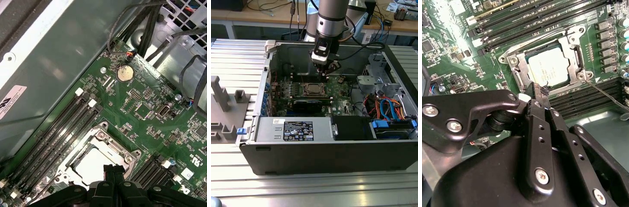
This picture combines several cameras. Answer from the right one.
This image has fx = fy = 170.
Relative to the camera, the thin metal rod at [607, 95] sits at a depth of 22 cm.
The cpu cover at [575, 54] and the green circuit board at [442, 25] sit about 15 cm from each other.
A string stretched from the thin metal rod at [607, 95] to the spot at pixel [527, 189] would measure 20 cm.
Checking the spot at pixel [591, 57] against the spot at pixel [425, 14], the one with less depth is the spot at pixel [425, 14].
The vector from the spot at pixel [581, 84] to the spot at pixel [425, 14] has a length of 19 cm.
